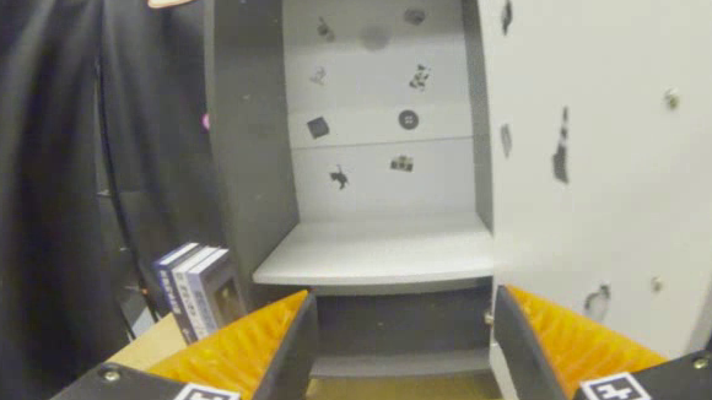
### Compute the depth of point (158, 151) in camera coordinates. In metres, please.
I'd say 0.930m.

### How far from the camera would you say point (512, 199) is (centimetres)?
Point (512, 199) sits about 39.1cm away.

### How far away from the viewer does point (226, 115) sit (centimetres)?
The camera is 47.9cm from point (226, 115).

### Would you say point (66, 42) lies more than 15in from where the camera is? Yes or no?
Yes

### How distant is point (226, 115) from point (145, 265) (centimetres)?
Roughly 78.3cm.

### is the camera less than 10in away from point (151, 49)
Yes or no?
No

